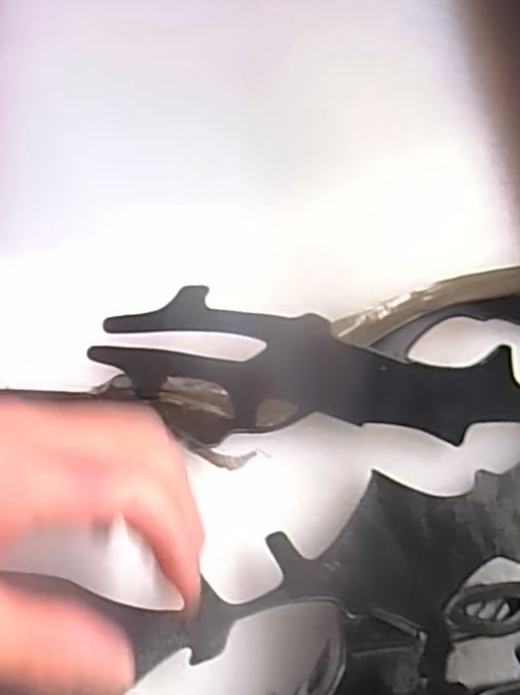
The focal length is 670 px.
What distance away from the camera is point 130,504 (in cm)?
19.5

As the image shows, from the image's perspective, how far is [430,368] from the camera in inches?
12.49

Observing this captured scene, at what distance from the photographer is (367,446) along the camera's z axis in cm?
33.6

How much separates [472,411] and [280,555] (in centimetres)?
11.9

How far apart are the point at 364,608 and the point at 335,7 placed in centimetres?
38.5

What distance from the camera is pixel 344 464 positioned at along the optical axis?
0.33 m

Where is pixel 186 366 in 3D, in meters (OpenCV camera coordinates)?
(-0.036, 0.010, 0.329)

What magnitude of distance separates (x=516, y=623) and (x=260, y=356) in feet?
0.55

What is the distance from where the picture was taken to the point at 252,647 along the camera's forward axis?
292 millimetres

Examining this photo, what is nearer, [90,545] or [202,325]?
[90,545]

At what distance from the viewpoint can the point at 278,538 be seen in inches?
11.23

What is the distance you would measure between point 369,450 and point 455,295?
9.8 cm

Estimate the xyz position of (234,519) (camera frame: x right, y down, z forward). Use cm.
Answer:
(-1.2, 8.2, 31.4)

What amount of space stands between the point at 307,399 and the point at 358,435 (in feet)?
0.12

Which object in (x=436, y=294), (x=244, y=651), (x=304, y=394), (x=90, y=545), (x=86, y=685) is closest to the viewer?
(x=86, y=685)

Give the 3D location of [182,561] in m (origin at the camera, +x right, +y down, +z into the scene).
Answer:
(-0.025, 0.068, 0.208)

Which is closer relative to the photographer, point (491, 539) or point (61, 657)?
point (61, 657)

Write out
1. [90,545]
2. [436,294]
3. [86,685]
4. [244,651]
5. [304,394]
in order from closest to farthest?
[86,685] < [90,545] < [244,651] < [304,394] < [436,294]

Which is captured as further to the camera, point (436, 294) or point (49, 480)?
point (436, 294)

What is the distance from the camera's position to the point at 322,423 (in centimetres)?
33.8

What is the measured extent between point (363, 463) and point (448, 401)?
51 mm

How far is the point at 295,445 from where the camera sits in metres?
0.33

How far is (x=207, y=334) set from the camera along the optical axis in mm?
324
